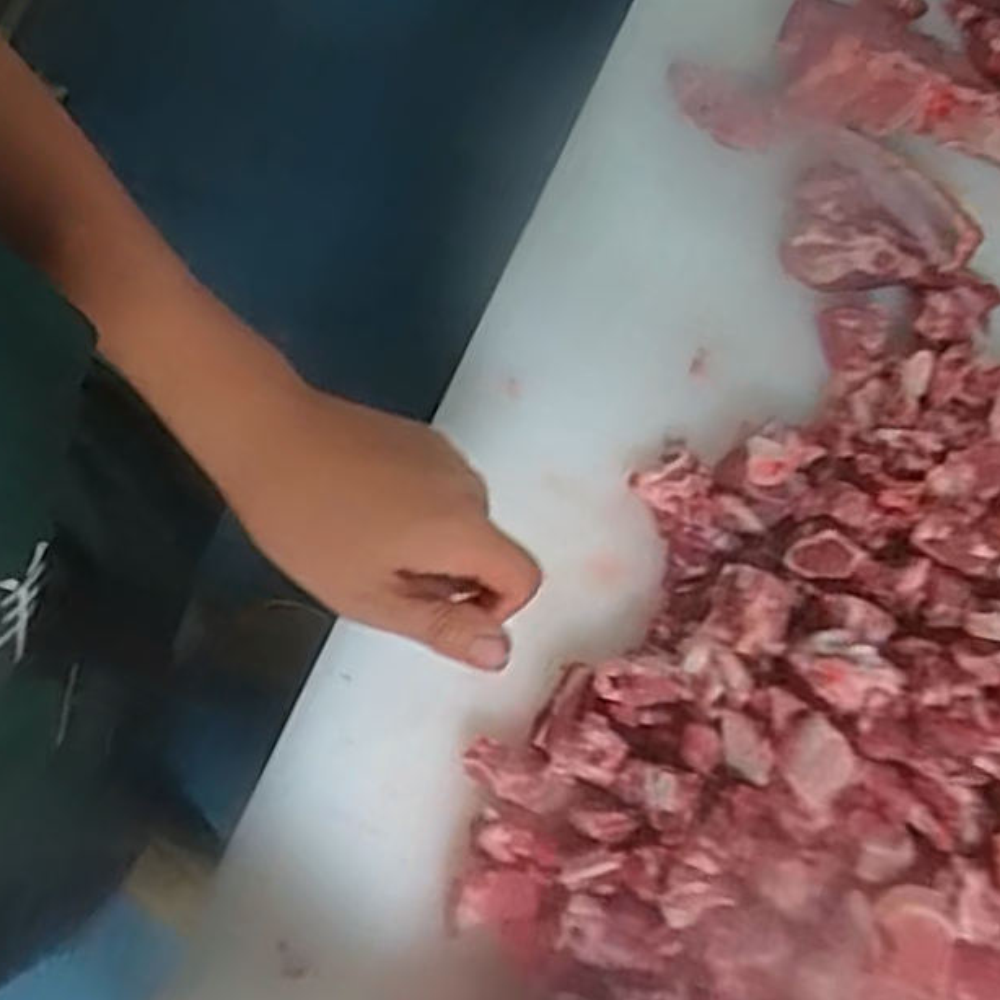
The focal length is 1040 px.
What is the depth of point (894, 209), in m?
0.564
